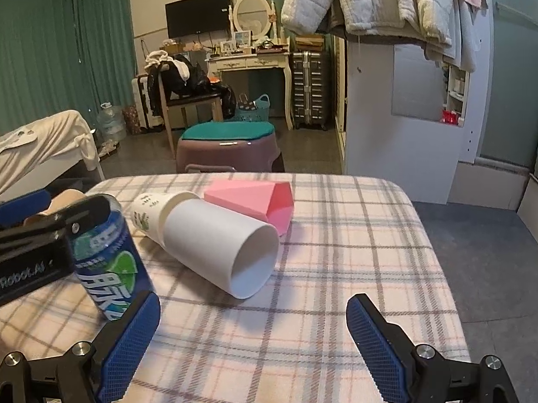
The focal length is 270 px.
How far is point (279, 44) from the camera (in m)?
2.00
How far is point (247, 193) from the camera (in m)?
0.29
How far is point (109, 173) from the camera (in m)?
1.90
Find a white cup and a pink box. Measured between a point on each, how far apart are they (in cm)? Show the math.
White cup: pixel (228, 248), depth ≈ 21.1 cm
Pink box: pixel (267, 201), depth ≈ 27.5 cm
Gap in the image plane ≈ 5.4 cm
Depth gap = 27.5 − 21.1 = 6.4 cm
Straight-line distance = √(gap in the image plane² + depth gap²) = √(5.4² + 6.4²) = 8.4 cm
